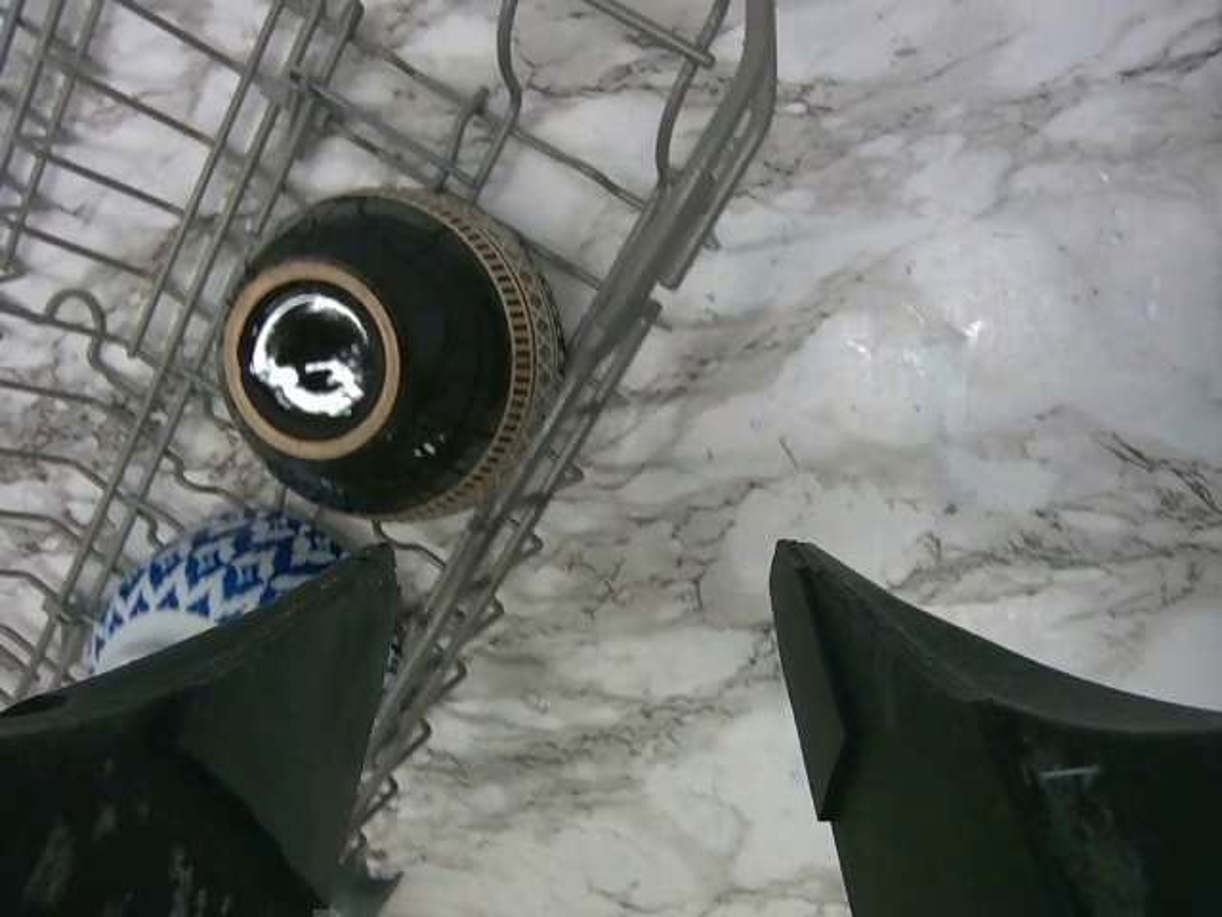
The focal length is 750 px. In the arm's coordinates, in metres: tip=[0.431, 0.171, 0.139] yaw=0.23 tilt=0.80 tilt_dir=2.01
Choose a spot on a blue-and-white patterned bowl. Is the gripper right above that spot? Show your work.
Blue-and-white patterned bowl: pixel (243, 558)
Going straight down, the gripper lands at: (674, 489)
Offset right in the image: about -0.145 m
Offset up in the image: about -0.021 m
Image right, in the arm's axes = (cos(yaw), sin(yaw)) = (cos(0.23), sin(0.23)) = (0.974, 0.228)
Image up, in the arm's axes = (-sin(yaw), cos(yaw)) = (-0.228, 0.974)
Move = offset right * image right + offset up * image up = -0.145 * (0.974, 0.228) + (-0.021) * (-0.228, 0.974) = (-0.136, -0.054) m
Target = tip + move = (0.431, 0.171) + (-0.136, -0.054) = (0.295, 0.117) m
Distance to move = sqrt((-0.136)^2 + (-0.054)^2) = 0.146 m
Lined up (within 0.02 m)? 0.146 >= 0.02, so no
